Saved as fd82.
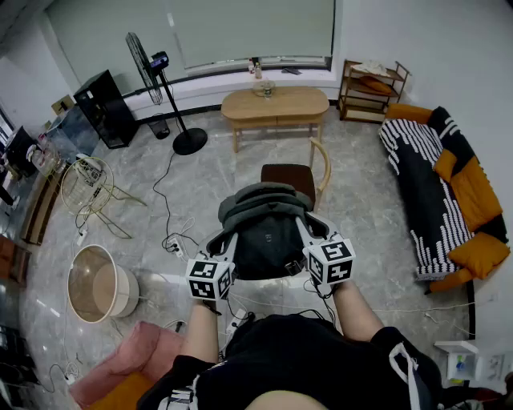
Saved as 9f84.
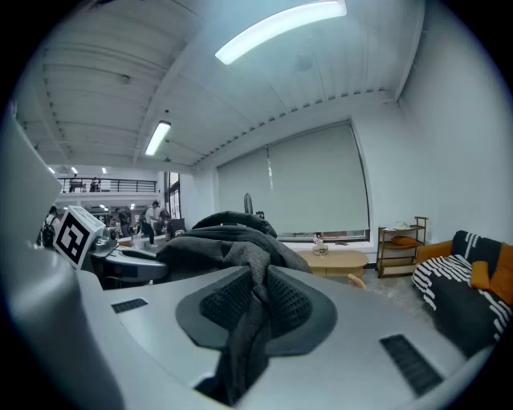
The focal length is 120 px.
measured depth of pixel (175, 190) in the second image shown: 7.27 m.
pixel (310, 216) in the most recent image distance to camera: 2.77 m.
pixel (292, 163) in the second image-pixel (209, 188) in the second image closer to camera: Pixel (292, 163) in the second image.
